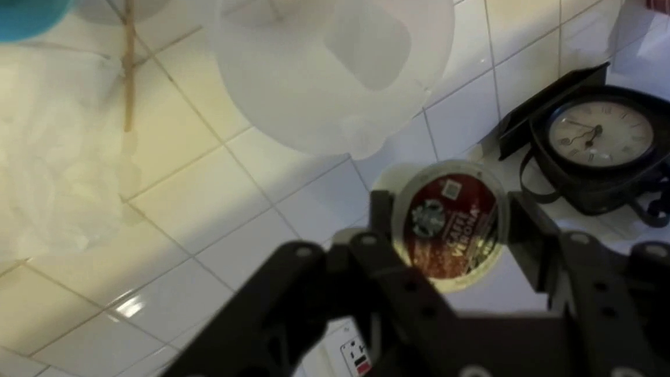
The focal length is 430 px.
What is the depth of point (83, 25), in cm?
32.9
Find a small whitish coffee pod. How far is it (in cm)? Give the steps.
Location: (451, 207)
Edges: (431, 166), (471, 285)
Size in the image = √((471 − 431)² + (285 − 166)²) = 126 px
Real size ≈ 4.8 cm
Depth = focal length × real size ÷ size in the image = 430 × 4.8 ÷ 126 = 16.4 cm
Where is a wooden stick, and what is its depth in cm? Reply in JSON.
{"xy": [128, 92], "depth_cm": 37.1}
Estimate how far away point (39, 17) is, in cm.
27.2
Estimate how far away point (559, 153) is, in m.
0.581
